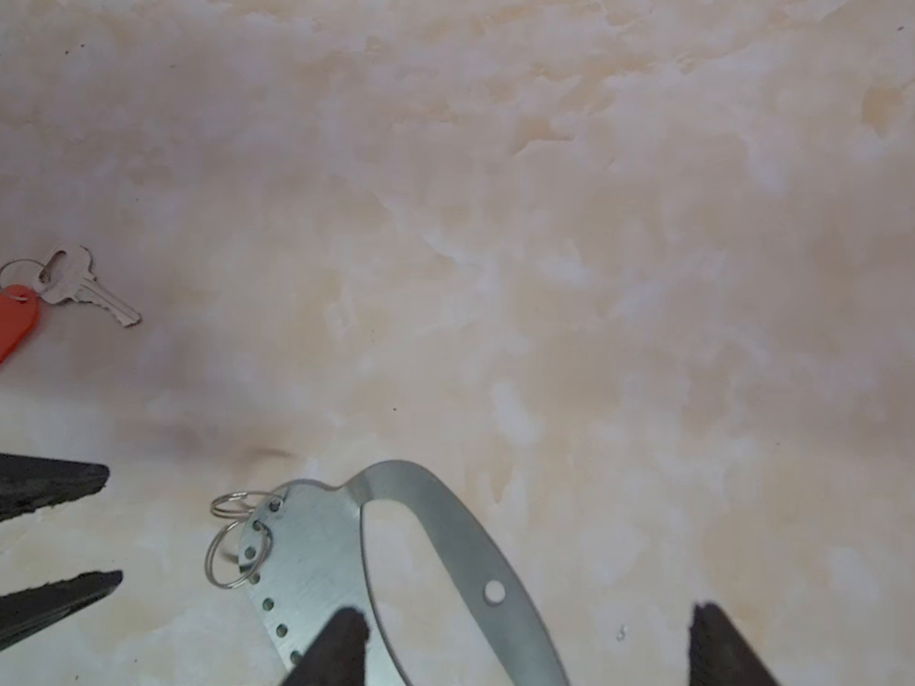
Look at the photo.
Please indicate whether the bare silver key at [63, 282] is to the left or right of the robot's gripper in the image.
Left
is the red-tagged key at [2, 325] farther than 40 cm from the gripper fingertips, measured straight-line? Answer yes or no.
No
